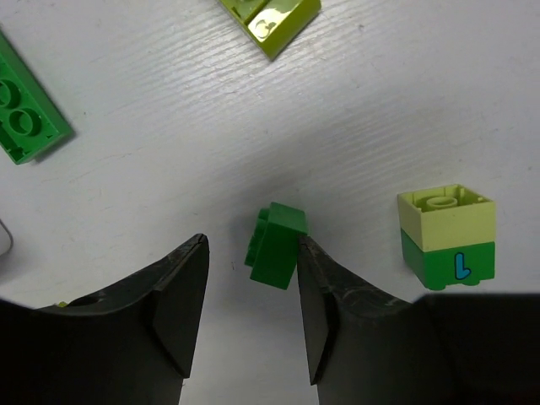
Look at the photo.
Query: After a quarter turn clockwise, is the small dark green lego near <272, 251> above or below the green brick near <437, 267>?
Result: above
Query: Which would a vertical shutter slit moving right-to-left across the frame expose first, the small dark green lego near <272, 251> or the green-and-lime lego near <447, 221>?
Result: the green-and-lime lego
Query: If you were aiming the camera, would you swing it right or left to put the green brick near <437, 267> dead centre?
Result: right
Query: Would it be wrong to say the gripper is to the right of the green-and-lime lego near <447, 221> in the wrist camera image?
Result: yes
